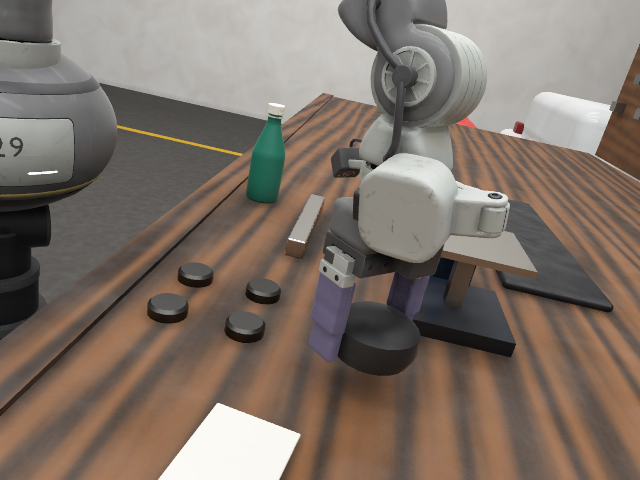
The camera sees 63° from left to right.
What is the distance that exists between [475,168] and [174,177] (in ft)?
8.276

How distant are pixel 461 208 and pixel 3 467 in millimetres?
339

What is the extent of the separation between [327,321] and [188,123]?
508.3 cm

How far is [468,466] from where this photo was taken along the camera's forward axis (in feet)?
1.360

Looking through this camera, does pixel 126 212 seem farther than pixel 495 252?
Yes

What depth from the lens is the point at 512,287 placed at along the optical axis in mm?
749

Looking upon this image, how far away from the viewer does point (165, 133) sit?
15.237 ft

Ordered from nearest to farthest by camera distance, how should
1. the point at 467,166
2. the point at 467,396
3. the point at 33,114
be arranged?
the point at 467,396 < the point at 33,114 < the point at 467,166

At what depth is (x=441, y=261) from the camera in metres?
0.794

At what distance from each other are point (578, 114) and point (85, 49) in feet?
17.730

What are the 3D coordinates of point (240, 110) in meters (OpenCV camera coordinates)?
(-0.928, -1.512, 6.140)

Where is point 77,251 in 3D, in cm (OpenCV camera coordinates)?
(-109.3, 5.2, 237.1)

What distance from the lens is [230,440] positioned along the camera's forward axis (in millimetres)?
387

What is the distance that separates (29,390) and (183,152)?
13.072 feet

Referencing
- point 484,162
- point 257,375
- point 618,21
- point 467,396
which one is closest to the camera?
point 257,375

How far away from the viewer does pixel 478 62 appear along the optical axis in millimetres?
378

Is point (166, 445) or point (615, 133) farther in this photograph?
point (615, 133)

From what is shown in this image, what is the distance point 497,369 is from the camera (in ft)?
1.816

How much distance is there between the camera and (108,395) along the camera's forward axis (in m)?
0.408

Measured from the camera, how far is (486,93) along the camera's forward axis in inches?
225.55

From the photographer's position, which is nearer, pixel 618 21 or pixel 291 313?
pixel 291 313

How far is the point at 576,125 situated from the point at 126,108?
4.107 m

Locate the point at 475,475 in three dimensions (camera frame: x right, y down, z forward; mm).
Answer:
(120, 182, 407)
